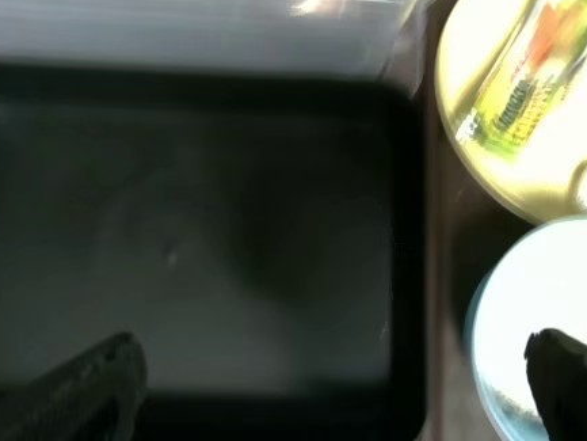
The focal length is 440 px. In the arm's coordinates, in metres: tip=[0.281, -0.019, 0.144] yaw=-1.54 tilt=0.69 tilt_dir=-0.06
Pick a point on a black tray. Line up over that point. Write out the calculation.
Black tray: at (176, 208)
Going straight down, the gripper lands at: (309, 321)
Offset right in the picture ≈ -0.076 m
Offset up in the picture ≈ 0.060 m
Picture right, in the arm's axes = (cos(yaw), sin(yaw)) = (cos(-1.54), sin(-1.54)) = (0.031, -1.000)
Picture up, in the arm's axes = (-sin(yaw), cos(yaw)) = (1.000, 0.031)
Move = offset right * picture right + offset up * picture up = -0.076 * (0.031, -1.000) + 0.060 * (1.000, 0.031) = (0.058, 0.078) m
Target = tip + move = (0.281, -0.019) + (0.058, 0.078) = (0.339, 0.059) m
Length of the move = sqrt(0.058^2 + 0.078^2) = 0.097 m
Lined up before moving (within 0.02 m)? 0.097 >= 0.02, so no
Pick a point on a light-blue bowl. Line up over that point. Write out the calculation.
Light-blue bowl: at (583, 262)
Going straight down, the gripper lands at: (309, 321)
Offset right in the picture ≈ 0.155 m
Offset up in the picture ≈ 0.032 m
Picture right, in the arm's axes = (cos(yaw), sin(yaw)) = (cos(-1.54), sin(-1.54)) = (0.031, -1.000)
Picture up, in the arm's axes = (-sin(yaw), cos(yaw)) = (1.000, 0.031)
Move = offset right * picture right + offset up * picture up = 0.155 * (0.031, -1.000) + 0.032 * (1.000, 0.031) = (0.037, -0.154) m
Target = tip + move = (0.281, -0.019) + (0.037, -0.154) = (0.318, -0.173) m
Length of the move = sqrt(0.037^2 + (-0.154)^2) = 0.158 m
Lined up before moving (within 0.02 m)? 0.158 >= 0.02, so no
